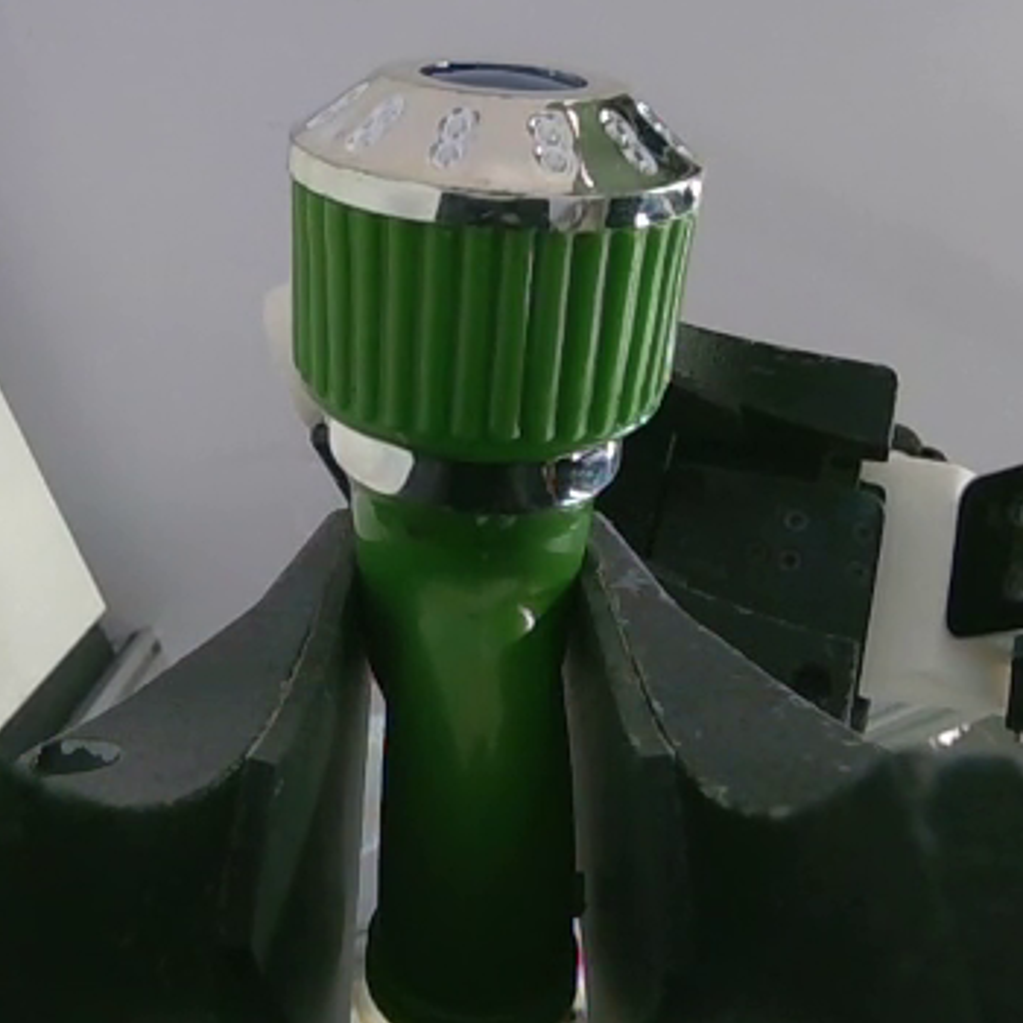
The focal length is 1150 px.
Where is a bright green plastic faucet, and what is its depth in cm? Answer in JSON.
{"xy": [492, 211], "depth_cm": 9.3}
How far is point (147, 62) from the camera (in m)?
0.80
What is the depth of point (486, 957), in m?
0.11
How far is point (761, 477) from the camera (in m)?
0.27
